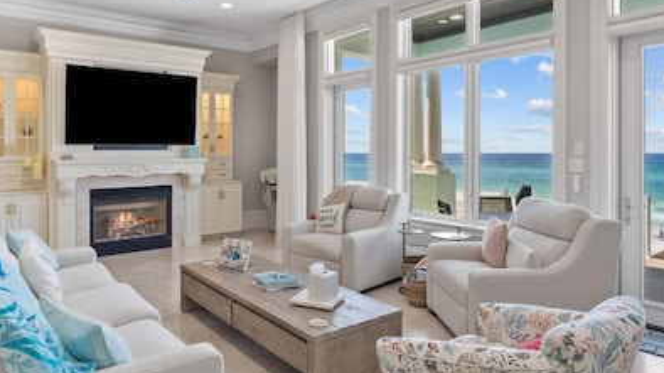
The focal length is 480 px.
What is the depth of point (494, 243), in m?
3.496
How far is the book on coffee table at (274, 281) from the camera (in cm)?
311.0
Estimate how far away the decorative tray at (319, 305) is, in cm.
273.1
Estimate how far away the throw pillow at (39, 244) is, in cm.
298.4
